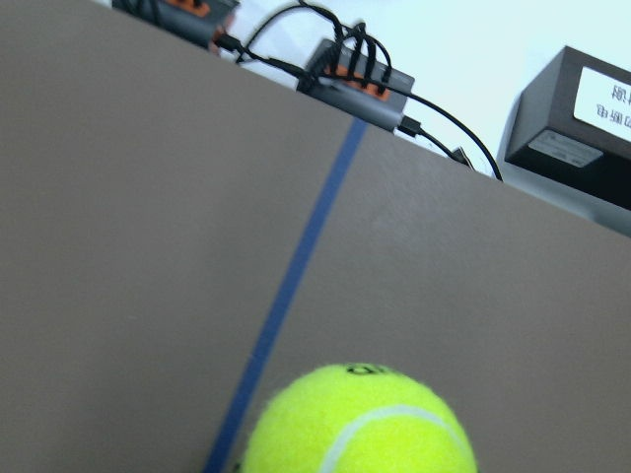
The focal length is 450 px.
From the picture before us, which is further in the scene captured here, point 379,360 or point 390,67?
point 390,67

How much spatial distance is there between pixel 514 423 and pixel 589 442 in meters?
0.047

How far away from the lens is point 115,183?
0.281 meters

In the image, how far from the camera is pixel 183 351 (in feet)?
0.862

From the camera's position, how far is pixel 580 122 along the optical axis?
1.192 feet

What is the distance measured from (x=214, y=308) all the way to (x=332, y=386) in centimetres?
14.0

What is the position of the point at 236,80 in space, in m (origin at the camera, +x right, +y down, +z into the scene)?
(-0.053, -0.103, 0.304)

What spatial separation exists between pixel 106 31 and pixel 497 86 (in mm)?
342

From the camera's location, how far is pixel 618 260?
29.9 cm

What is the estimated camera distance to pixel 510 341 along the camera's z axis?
11.06 inches

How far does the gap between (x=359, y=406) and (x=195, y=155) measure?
0.205m

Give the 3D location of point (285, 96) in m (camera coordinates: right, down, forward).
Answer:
(-0.020, -0.093, 0.304)

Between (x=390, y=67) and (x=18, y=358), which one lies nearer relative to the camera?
(x=18, y=358)

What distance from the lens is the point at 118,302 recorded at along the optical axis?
0.266m

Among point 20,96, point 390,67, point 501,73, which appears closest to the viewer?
point 20,96

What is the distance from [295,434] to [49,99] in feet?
0.880

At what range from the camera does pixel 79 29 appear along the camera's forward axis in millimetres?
301

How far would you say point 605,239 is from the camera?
11.88 inches

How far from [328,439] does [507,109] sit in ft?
1.292

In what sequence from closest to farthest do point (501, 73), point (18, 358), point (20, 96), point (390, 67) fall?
point (18, 358)
point (20, 96)
point (390, 67)
point (501, 73)

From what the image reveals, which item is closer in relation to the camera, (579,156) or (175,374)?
(175,374)

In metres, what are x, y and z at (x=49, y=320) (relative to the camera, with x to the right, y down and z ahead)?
(-0.152, 0.049, 0.260)

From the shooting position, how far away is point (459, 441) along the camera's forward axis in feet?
0.453
